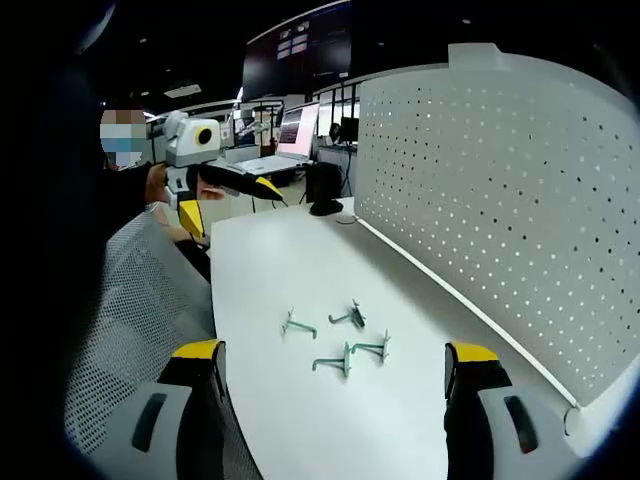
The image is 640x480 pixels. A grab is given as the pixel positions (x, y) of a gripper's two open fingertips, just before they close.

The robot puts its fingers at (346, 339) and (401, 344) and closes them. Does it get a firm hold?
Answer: Yes

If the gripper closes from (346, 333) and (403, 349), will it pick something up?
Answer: Yes

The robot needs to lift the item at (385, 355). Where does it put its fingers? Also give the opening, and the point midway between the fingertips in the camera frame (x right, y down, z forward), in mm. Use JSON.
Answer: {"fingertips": [[381, 328], [383, 369]], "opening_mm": 63, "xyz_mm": [65, 129, 236]}

